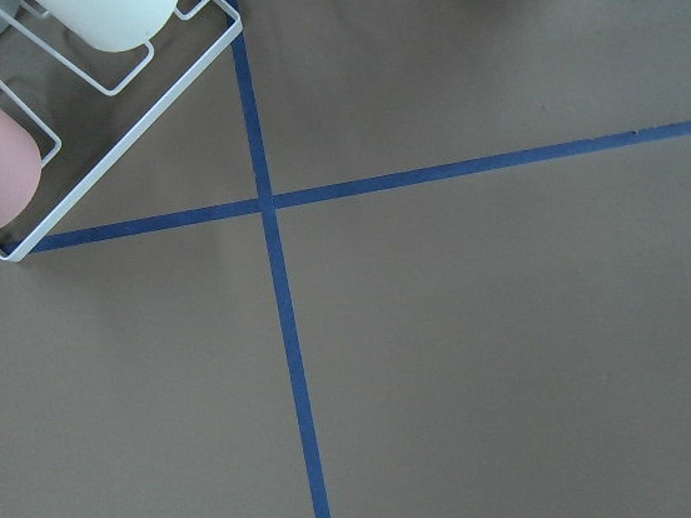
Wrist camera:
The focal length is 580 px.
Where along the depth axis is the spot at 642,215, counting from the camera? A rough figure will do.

41 cm

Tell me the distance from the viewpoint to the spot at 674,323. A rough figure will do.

40 cm

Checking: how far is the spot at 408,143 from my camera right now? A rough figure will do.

41 cm

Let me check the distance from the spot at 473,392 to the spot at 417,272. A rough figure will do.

9 cm

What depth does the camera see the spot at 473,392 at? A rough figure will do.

39 cm

